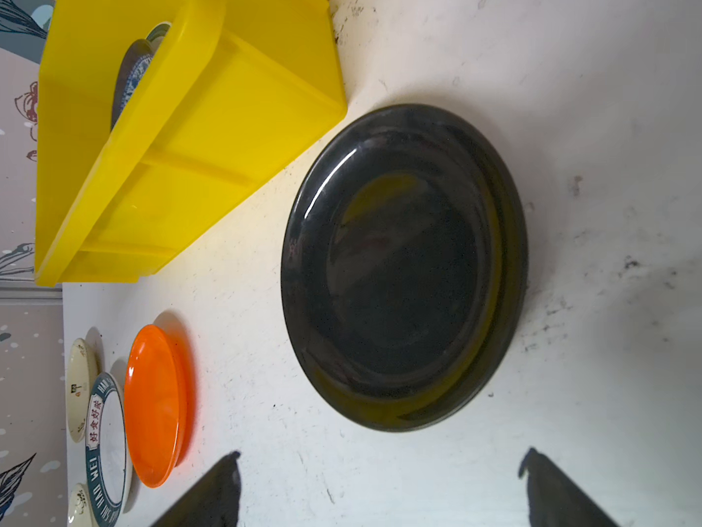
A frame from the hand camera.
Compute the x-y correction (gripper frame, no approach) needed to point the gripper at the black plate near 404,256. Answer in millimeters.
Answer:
Right 10 millimeters, up 20 millimeters.
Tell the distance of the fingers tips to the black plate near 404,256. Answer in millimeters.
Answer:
Roughly 104 millimeters.
